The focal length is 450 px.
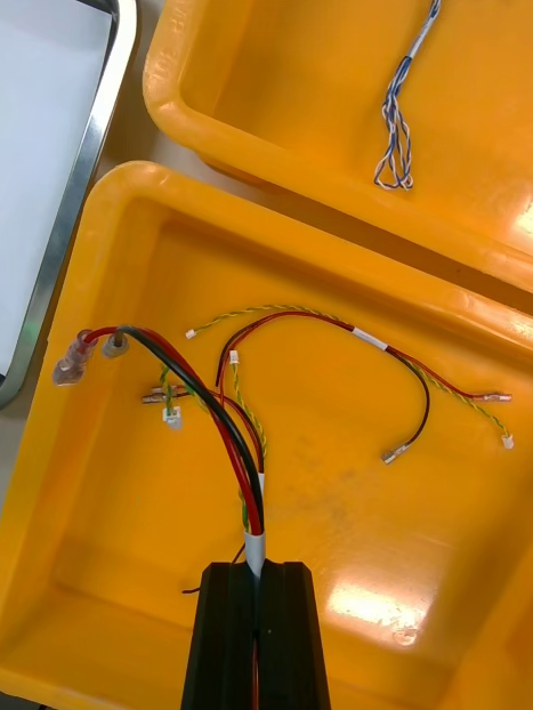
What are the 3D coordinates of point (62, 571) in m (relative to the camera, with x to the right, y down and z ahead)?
(-0.145, 0.153, 0.313)

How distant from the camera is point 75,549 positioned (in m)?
0.31

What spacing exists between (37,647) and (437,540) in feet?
0.87

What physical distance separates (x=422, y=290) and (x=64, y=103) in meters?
0.22

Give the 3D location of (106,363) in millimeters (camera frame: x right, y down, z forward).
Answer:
(-93, 5, 261)

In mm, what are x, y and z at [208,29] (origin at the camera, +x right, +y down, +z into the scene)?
(-25, -140, 191)

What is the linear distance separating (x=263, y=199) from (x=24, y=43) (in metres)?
0.15

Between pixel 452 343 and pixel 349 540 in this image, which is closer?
pixel 452 343

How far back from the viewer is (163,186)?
0.639 feet

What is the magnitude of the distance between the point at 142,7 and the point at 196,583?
0.36 m

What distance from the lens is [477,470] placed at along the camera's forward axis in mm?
294

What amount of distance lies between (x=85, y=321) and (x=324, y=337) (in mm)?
137

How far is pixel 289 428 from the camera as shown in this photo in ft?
0.94

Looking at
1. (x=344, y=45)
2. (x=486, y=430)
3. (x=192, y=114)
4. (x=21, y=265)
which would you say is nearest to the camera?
(x=192, y=114)

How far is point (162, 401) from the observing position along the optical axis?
28.2 cm

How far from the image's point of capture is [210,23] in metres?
0.19

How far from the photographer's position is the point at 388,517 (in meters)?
0.30

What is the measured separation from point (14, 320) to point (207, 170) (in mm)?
148

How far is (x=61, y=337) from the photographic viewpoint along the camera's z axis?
20.9 cm

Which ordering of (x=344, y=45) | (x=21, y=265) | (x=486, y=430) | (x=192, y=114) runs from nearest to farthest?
(x=192, y=114) < (x=344, y=45) < (x=21, y=265) < (x=486, y=430)

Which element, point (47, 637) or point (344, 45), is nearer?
point (344, 45)

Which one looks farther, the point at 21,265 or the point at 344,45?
the point at 21,265

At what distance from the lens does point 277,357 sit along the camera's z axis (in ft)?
0.91
